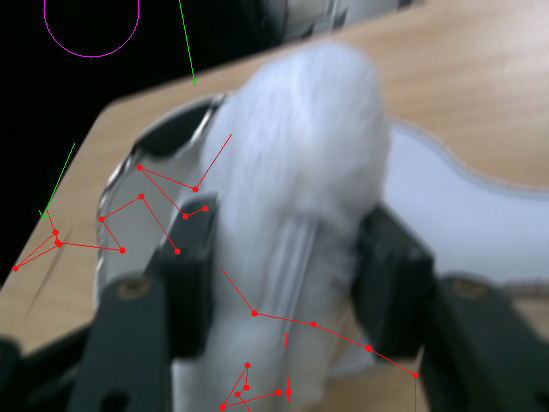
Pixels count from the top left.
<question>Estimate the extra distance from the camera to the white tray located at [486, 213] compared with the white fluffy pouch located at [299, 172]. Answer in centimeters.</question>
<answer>It's 10.1 centimetres farther away.</answer>
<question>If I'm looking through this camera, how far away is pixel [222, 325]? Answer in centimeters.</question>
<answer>It's 8.2 centimetres away.</answer>
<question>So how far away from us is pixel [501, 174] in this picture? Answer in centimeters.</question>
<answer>Pixel [501, 174] sits about 20.6 centimetres away.</answer>
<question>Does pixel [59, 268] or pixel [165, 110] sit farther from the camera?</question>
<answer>Pixel [165, 110], I'd say.</answer>
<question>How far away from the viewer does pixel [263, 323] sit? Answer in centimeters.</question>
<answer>About 8.1 centimetres from the camera.</answer>
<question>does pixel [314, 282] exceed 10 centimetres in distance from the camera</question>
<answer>No</answer>
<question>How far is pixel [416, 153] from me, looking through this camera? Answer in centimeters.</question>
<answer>Depth: 22.0 centimetres.</answer>
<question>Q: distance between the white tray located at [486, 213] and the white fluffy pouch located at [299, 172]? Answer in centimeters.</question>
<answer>14.0 centimetres or so.</answer>
